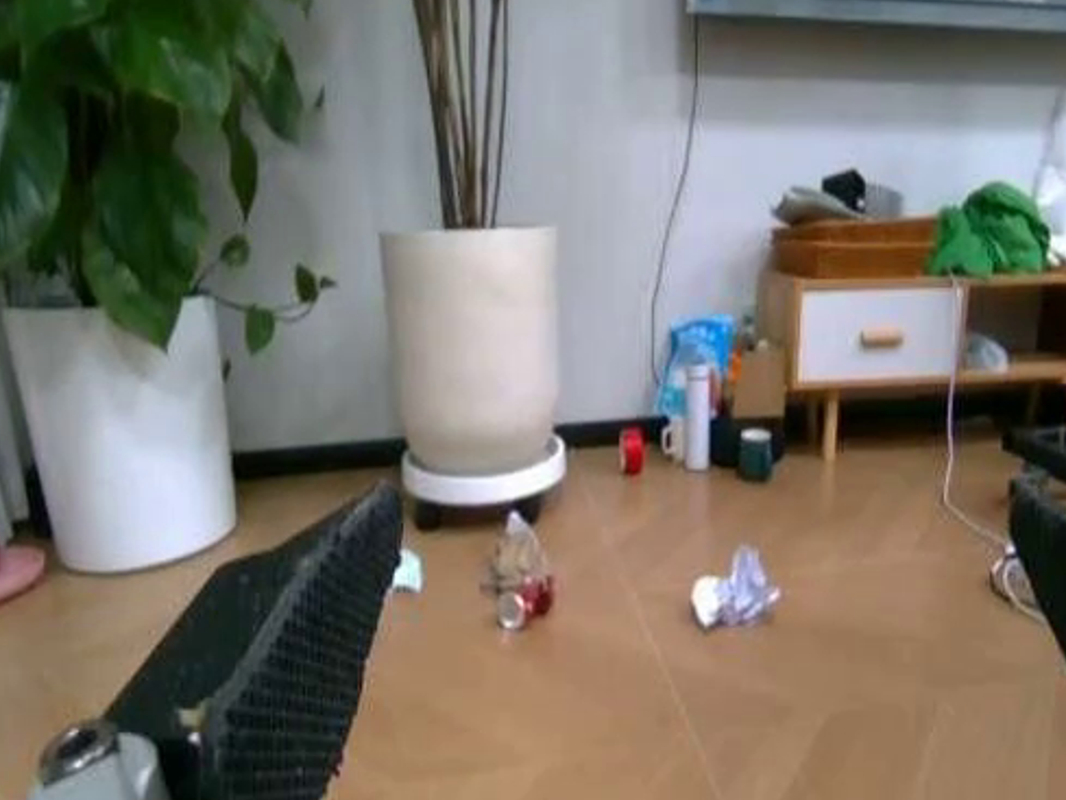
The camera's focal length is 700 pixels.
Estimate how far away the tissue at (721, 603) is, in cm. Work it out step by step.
Real size ≈ 14.9 cm
Opposite edges: (696, 622), (767, 571)
Size in the image = √((767 − 696)² + (622 − 571)²) = 87 px
Distance from the camera = focal length × real size / size in the image = 700 × 14.9 / 87 = 119.9 cm
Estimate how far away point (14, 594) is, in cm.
138.9
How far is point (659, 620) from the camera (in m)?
1.293
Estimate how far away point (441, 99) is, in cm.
152.6
